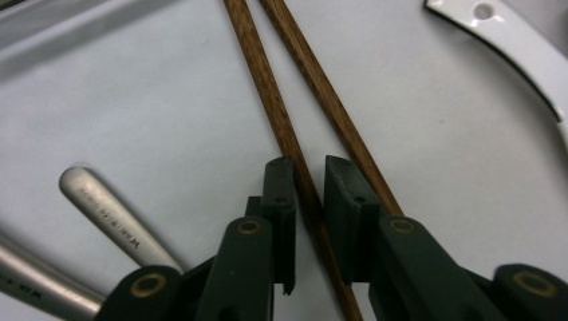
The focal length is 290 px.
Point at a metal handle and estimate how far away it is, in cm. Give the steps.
Pixel: (111, 218)
Endpoints: (109, 236), (132, 213)
Span in the image = sqrt((132 - 109)^2 + (236 - 213)^2) = 33 px
Real span ≈ 1.2 cm
Distance from the camera = focal length * real span / span in the image = 290 * 1.2 / 33 = 10.5 cm
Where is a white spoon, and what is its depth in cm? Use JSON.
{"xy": [516, 46], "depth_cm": 10.3}
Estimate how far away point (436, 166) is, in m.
0.12
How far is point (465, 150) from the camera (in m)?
0.12
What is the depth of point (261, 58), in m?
0.11
